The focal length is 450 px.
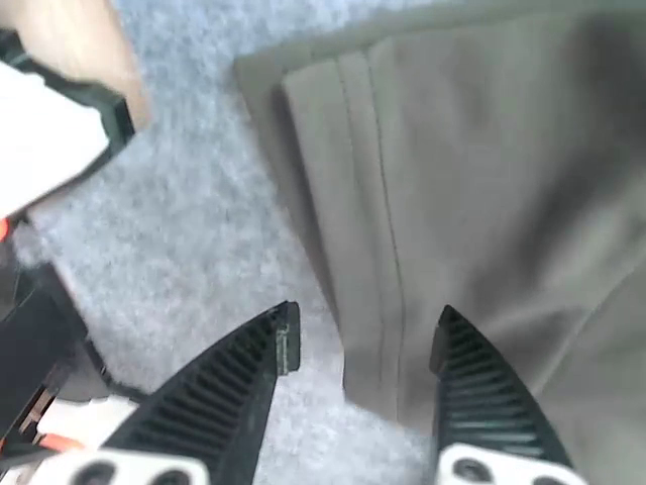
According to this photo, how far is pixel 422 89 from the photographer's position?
0.351ft

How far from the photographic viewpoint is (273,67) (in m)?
0.108

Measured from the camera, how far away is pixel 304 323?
171 millimetres

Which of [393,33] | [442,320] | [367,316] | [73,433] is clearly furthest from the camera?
[73,433]

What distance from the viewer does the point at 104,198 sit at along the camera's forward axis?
143 millimetres

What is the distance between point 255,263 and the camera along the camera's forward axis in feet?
0.504

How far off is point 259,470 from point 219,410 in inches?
7.94

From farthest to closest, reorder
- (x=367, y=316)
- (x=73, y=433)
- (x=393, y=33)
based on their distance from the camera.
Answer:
(x=73, y=433), (x=367, y=316), (x=393, y=33)

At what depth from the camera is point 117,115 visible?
0.122 metres

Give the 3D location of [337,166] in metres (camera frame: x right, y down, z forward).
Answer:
(0.001, -0.021, 0.123)

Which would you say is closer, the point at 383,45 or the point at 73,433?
the point at 383,45

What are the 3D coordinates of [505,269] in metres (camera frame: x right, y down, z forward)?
(0.052, 0.008, 0.138)

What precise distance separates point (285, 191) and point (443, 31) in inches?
2.31

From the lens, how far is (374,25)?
0.325 feet

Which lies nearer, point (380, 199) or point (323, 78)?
point (323, 78)

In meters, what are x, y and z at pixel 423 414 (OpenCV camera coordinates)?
(0.039, 0.073, 0.195)

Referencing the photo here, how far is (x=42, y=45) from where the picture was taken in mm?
114

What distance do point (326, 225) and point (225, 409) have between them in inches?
2.47

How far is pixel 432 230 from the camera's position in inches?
5.24

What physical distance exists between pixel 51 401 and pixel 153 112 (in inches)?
7.66

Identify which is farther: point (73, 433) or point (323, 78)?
point (73, 433)

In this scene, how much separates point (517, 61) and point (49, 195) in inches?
5.44

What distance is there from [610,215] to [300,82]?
86mm
